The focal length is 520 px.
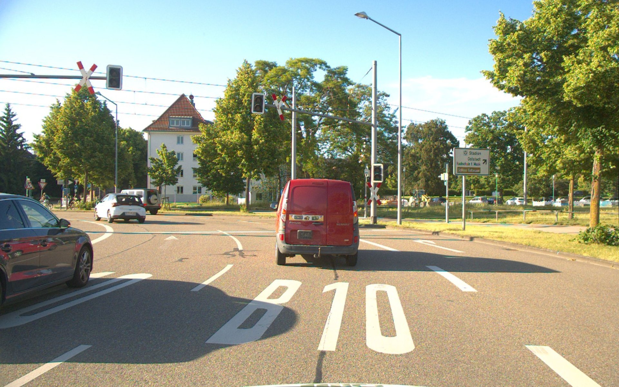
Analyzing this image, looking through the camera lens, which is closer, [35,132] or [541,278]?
[541,278]

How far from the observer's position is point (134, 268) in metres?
10.2

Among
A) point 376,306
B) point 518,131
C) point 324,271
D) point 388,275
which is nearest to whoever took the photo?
point 376,306

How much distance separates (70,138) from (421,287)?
152ft

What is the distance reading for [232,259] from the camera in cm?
1166

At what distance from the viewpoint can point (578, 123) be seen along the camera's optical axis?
17600 mm

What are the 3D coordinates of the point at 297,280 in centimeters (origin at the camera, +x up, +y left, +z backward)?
(-149, 30, -905)

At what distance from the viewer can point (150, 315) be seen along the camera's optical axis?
6227 mm

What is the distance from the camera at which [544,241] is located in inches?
655

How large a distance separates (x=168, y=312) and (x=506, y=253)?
10.7 meters

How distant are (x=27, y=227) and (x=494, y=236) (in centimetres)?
1600

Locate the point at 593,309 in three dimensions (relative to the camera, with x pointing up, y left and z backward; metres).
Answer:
(-1.56, -3.82, -7.12)

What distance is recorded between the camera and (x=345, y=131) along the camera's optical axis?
5543cm

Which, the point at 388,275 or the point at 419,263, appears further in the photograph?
the point at 419,263

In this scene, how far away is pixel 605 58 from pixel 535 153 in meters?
15.5

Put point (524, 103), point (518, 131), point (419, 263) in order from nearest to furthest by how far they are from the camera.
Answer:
point (419, 263) → point (524, 103) → point (518, 131)

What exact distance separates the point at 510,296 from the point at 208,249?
26.8 ft

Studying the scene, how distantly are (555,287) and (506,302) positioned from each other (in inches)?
72.9

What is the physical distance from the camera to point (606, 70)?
586 inches

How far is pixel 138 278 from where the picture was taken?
889 centimetres

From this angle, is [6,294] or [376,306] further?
[376,306]

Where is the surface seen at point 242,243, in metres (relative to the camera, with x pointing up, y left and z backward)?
(-1.52, 2.16, -15.71)

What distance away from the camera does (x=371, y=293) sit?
8019 mm
